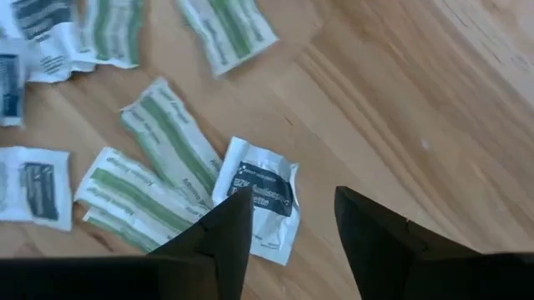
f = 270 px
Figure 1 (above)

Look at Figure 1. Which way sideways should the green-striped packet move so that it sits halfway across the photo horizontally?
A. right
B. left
A

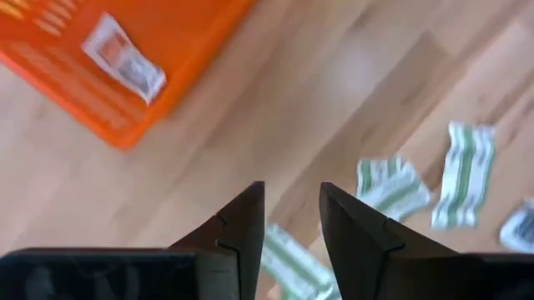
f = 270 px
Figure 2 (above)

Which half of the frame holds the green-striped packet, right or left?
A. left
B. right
B

